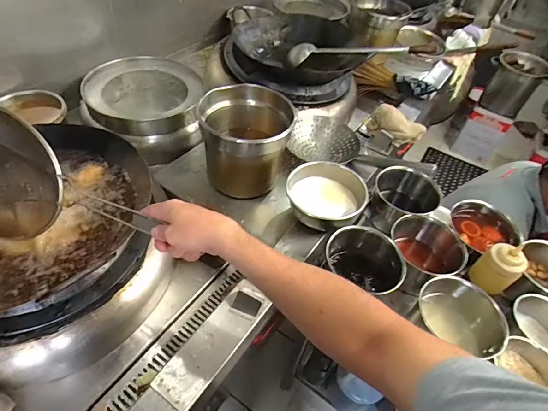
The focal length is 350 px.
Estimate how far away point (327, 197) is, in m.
0.807
